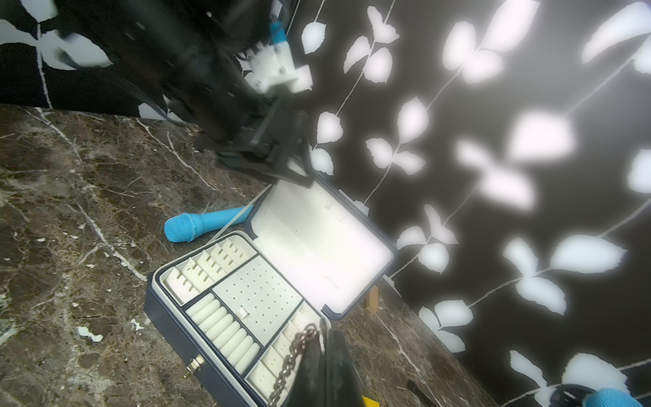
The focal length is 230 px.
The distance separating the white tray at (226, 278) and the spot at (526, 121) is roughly 622 millimetres.
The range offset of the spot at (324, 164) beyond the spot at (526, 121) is 276 millimetres.
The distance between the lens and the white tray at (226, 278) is 336 millimetres.
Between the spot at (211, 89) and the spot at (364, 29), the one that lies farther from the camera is the spot at (364, 29).
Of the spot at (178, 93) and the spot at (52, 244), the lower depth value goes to the spot at (178, 93).
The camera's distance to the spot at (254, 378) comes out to 271 millimetres.
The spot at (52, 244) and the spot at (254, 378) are 331 millimetres apart.
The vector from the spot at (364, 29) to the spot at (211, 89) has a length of 601 millimetres.
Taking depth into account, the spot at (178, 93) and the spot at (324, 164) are 597 millimetres apart.
